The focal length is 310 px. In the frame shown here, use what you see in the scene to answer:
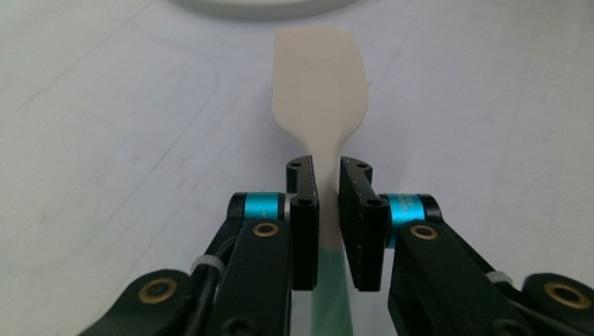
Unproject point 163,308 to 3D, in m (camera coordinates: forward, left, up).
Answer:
(0.050, 0.022, -0.023)

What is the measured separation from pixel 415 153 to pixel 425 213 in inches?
3.24

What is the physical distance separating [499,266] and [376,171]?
0.209ft

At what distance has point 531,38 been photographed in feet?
0.63

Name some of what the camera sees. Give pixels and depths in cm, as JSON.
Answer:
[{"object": "spatula", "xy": [318, 84], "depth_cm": 12.4}]

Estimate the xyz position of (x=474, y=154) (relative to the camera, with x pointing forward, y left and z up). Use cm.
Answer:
(15.0, -8.8, 0.7)

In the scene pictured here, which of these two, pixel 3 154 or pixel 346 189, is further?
pixel 3 154

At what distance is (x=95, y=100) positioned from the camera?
180 millimetres

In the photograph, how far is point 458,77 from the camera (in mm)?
176

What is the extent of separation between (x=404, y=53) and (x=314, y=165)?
0.13 meters

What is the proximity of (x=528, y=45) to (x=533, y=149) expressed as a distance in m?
0.08

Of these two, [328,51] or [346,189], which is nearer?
[346,189]

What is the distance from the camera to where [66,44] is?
0.21m

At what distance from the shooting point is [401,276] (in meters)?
0.07

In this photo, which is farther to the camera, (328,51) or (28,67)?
(28,67)

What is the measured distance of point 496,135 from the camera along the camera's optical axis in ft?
0.51

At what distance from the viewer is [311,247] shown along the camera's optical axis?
75mm

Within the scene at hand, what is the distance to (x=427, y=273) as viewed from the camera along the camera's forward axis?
56mm
